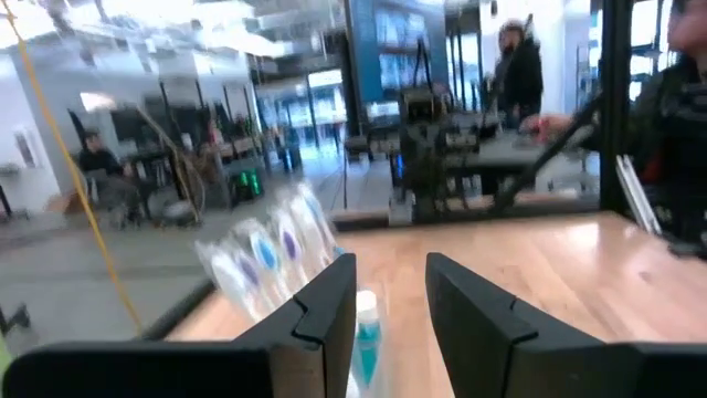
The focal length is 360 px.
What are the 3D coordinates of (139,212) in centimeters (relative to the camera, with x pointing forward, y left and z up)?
(458.7, 279.5, -13.1)

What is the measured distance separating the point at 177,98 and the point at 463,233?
15.470 ft

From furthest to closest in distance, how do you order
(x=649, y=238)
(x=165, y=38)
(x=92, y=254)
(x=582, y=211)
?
(x=165, y=38)
(x=92, y=254)
(x=582, y=211)
(x=649, y=238)

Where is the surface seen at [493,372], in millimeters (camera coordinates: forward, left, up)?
(65, -25, -31)

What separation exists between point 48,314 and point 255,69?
335.2cm

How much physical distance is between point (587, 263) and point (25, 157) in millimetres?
6130

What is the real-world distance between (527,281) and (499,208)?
27.2 cm

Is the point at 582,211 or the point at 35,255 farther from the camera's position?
the point at 35,255

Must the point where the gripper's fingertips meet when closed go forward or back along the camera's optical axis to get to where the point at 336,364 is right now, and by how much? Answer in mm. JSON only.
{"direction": "back", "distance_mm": 39}

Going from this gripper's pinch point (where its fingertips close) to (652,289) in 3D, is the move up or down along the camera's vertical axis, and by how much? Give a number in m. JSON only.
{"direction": "down", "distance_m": 0.086}

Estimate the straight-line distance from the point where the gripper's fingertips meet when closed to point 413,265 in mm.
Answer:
487

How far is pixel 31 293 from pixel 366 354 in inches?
150.55

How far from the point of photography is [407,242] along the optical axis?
682 millimetres

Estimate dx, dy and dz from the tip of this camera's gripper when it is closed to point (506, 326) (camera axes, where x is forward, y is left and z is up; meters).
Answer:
(-0.047, -0.016, -0.003)

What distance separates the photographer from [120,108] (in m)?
4.380

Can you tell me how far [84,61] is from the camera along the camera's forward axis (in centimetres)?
424.3

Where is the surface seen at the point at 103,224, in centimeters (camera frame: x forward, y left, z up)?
(487.0, 347.5, -30.6)

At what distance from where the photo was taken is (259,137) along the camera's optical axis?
15.469ft

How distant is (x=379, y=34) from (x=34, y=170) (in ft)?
17.599

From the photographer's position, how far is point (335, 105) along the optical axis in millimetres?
4618

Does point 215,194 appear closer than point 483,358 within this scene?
No

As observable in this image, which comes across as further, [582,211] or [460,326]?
[582,211]

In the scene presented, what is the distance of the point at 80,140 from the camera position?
439.7 cm

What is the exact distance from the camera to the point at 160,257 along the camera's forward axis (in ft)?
11.119

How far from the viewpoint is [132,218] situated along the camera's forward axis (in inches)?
182.28

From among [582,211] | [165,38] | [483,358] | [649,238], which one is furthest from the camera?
[165,38]

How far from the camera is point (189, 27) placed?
435.0 cm
